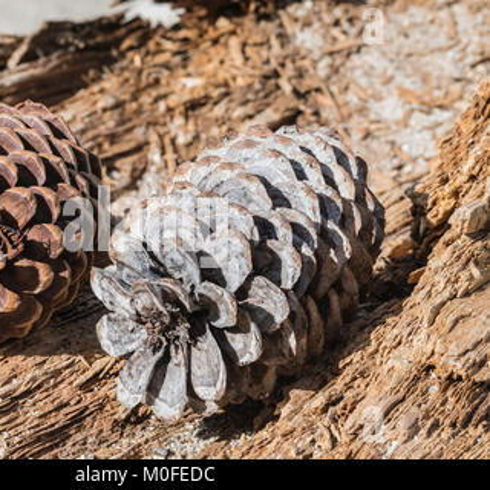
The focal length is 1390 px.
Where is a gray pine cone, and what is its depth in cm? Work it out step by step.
Pixel: (236, 270)
Endpoints: (117, 395), (352, 153)
Size in pixels = √((352 − 117)² + (395 − 153)²) = 337 px
Actual size ≈ 11.0 cm
Depth = focal length × actual size ÷ size in pixels = 1390 × 11.0 ÷ 337 = 45.4 cm
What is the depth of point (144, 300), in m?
0.441
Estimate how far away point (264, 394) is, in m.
0.460
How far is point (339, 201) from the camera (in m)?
0.463
